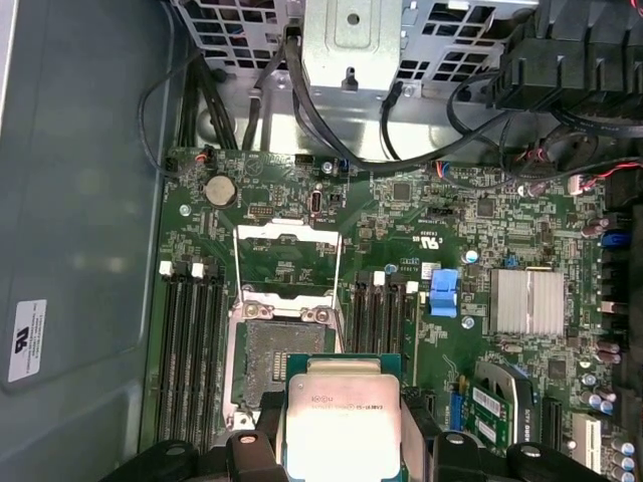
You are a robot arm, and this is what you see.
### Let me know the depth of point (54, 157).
Roughly 16.1 centimetres

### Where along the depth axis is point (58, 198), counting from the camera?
Roughly 16.6 centimetres

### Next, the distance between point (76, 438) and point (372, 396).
Roughly 15.0 centimetres

